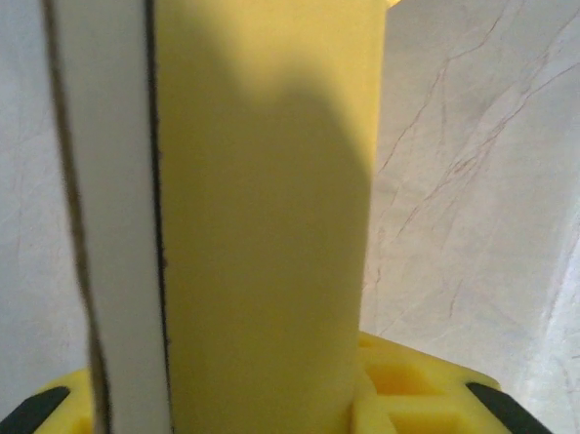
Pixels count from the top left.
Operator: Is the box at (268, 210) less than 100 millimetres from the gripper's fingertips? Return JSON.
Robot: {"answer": true}
